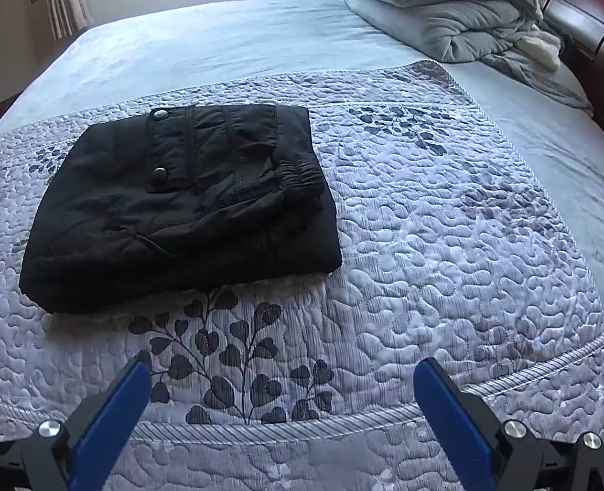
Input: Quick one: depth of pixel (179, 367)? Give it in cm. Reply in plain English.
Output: 25.8 cm or so.
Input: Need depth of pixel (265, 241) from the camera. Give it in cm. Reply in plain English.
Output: It's about 27.5 cm away.
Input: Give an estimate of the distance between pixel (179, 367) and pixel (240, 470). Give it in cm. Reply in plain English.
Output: Best guess: 10.6 cm.
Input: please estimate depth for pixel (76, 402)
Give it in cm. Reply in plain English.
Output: It's roughly 22.5 cm from the lens.
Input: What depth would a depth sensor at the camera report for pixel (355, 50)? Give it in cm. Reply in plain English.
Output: 73.5 cm.
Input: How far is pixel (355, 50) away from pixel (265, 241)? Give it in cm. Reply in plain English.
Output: About 71.5 cm.
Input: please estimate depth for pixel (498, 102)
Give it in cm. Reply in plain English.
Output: Its depth is about 59.6 cm.
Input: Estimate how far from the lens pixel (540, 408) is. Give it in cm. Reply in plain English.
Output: 23.4 cm or so.
